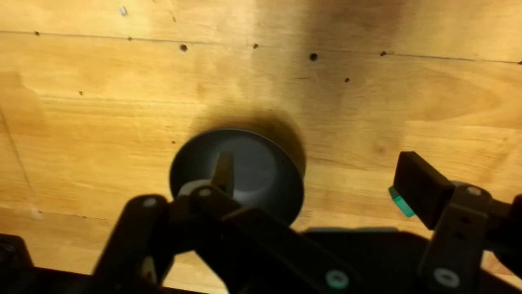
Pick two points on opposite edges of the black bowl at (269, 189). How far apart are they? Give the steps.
Real size ≈ 16.7 cm
Opposite edges: (176, 155), (303, 186)
Size in the image = √((303 − 176)² + (186 − 155)²) = 131 px
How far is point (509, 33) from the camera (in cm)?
32.5
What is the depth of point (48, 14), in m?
0.395
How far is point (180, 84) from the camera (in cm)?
40.6
